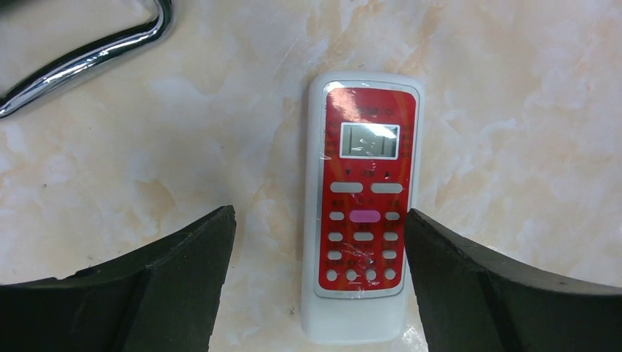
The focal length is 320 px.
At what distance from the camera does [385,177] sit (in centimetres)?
14.6

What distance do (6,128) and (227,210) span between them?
0.105m

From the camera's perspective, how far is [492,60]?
0.535 feet

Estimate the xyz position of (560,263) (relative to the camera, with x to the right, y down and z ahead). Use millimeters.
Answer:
(145, 52, 186)

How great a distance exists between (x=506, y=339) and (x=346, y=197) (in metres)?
0.086

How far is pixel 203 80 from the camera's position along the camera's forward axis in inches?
5.80

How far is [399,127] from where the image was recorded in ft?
0.471

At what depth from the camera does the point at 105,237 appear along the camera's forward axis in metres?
0.152

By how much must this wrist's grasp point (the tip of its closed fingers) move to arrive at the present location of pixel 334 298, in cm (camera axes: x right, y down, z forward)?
(0.9, 4.1, 0.6)

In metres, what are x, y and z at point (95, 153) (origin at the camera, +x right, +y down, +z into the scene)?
(-0.103, -0.010, 0.146)

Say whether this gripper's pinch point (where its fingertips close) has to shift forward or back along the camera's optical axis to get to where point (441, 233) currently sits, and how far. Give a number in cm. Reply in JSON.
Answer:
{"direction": "back", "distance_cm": 3.4}

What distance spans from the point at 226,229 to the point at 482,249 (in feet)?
0.324

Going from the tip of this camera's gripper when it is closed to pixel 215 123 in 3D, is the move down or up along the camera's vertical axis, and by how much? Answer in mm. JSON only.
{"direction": "up", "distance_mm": 44}

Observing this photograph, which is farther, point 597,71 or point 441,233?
point 597,71

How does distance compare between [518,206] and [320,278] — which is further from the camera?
[518,206]

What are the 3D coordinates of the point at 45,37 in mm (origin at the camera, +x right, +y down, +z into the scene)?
(-117, -60, 136)

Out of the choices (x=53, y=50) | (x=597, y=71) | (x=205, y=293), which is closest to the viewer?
(x=205, y=293)

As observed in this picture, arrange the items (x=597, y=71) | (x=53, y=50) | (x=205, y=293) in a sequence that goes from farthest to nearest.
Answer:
(x=597, y=71)
(x=53, y=50)
(x=205, y=293)

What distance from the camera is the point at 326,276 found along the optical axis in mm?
151

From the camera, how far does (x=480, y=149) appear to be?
16.9 centimetres

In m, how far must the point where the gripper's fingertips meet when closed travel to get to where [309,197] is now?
0.011

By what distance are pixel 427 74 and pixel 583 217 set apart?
12.8 centimetres

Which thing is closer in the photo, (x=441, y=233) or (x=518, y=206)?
(x=441, y=233)

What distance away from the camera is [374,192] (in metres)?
0.146

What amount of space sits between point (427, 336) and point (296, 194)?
8.4 cm

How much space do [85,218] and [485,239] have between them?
0.684ft

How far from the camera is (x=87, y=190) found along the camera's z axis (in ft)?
0.486
